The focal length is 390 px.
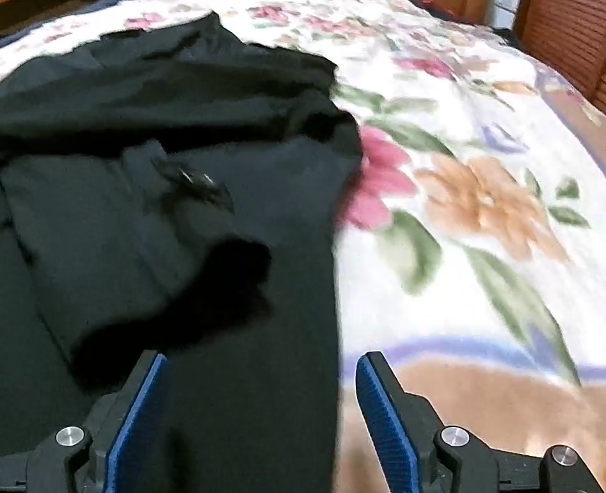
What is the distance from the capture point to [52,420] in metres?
0.118

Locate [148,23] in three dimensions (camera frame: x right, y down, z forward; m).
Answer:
(-0.281, -0.424, 0.636)

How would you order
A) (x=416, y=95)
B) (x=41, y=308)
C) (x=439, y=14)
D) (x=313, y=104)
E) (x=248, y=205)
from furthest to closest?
(x=439, y=14) > (x=416, y=95) > (x=313, y=104) > (x=248, y=205) > (x=41, y=308)

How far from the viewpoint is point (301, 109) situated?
30.8cm

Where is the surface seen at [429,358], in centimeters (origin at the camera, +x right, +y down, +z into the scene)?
(5.8, 5.0, 17.3)

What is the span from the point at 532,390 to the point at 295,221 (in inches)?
6.01

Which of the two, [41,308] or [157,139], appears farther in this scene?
[157,139]

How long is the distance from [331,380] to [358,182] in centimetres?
16.1

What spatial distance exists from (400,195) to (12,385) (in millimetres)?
254

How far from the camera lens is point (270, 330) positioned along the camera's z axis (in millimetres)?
166

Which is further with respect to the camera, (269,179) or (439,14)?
(439,14)

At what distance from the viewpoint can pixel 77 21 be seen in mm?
671

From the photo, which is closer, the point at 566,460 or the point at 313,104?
the point at 566,460

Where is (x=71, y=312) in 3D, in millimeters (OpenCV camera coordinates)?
(-86, 25, 132)

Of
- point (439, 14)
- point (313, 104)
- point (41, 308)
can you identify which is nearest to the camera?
point (41, 308)

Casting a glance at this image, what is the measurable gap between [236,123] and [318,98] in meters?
0.083

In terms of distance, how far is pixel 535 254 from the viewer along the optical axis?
0.252 m

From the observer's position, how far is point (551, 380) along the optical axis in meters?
0.168

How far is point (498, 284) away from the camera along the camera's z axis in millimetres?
219

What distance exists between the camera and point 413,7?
120.8cm

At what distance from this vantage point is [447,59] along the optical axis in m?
0.660

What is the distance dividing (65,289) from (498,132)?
45.5 centimetres

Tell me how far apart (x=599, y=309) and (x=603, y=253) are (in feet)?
0.273
